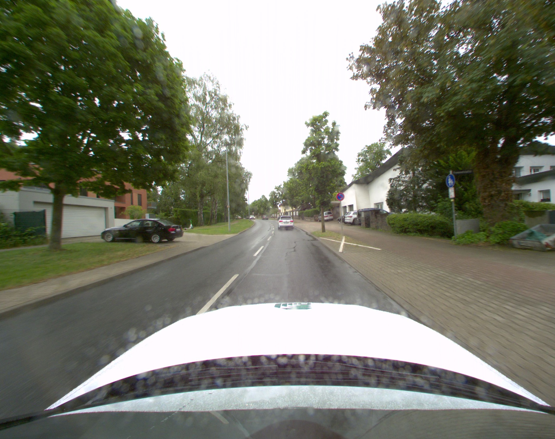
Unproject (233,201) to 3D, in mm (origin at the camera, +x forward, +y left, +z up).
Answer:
(62599, 12047, 4838)

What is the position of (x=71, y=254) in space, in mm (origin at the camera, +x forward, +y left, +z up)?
(8972, 7790, -1318)

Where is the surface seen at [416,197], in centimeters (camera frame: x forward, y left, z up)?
(1482, -957, 147)

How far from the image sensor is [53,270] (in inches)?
265

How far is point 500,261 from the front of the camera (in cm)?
573

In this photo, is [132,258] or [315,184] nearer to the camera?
[132,258]

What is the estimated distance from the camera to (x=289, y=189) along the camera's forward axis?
43.8m

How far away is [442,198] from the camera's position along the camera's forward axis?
550 inches

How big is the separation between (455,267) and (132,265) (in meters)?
9.16

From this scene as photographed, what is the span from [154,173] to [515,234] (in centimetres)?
1590

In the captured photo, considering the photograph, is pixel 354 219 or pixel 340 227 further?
pixel 354 219

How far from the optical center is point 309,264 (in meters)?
7.10

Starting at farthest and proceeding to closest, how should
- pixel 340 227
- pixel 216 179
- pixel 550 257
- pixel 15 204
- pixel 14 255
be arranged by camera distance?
pixel 216 179, pixel 340 227, pixel 15 204, pixel 14 255, pixel 550 257

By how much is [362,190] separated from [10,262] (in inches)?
1233

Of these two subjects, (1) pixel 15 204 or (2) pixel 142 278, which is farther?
(1) pixel 15 204

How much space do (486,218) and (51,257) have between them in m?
17.2

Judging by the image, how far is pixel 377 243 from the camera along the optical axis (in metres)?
10.6

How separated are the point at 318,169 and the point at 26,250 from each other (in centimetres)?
1759

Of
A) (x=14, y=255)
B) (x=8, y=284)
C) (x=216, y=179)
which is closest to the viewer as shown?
(x=8, y=284)

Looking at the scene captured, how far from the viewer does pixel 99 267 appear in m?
7.17

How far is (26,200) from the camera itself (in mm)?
13807

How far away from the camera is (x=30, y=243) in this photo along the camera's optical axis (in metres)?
12.2

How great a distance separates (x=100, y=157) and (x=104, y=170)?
17.2 feet
